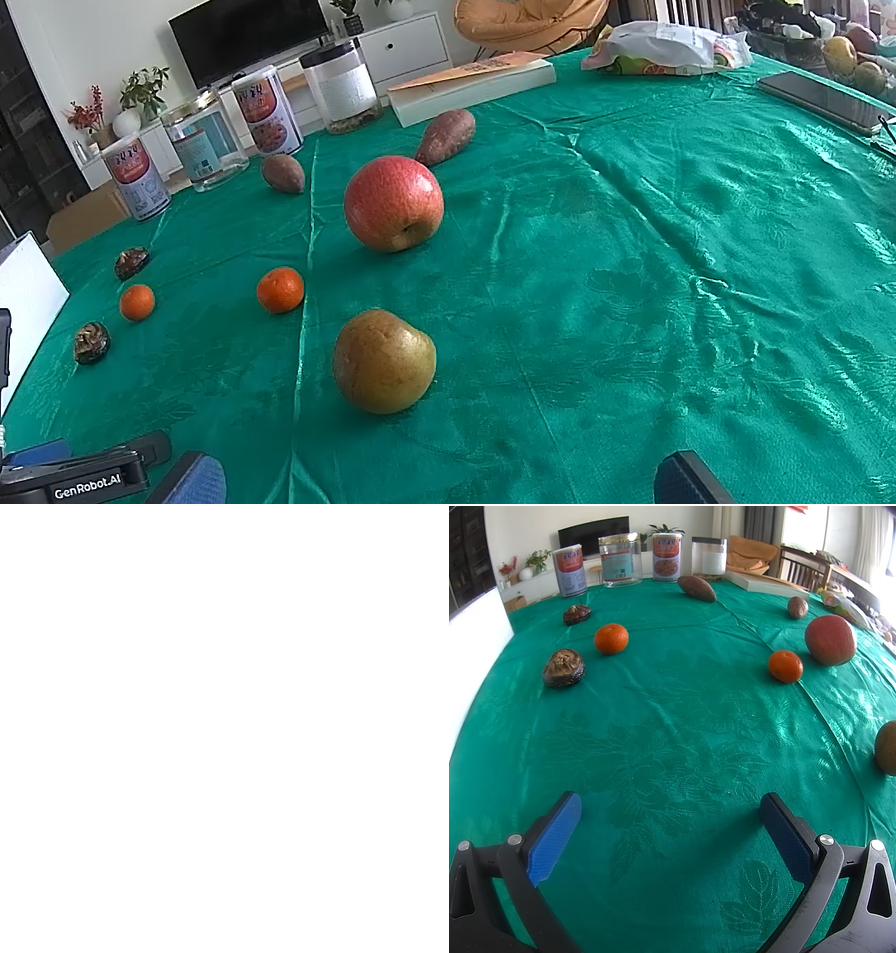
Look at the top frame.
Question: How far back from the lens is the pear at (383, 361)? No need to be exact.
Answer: Somewhere near 22cm.

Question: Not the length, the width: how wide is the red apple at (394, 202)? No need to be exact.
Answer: 7cm or so.

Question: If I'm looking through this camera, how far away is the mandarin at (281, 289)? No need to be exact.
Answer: 33cm or so.

